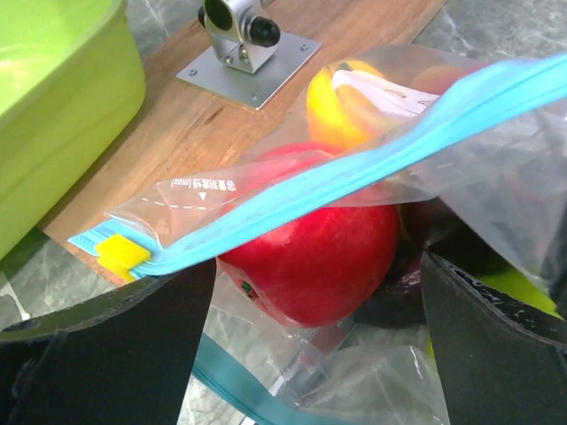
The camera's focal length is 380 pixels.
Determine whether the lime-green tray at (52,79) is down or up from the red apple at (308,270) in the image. Up.
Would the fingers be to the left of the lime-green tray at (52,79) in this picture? No.
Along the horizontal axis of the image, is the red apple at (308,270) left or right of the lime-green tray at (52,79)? Right.
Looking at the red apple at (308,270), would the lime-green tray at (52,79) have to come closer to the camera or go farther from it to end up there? Closer.
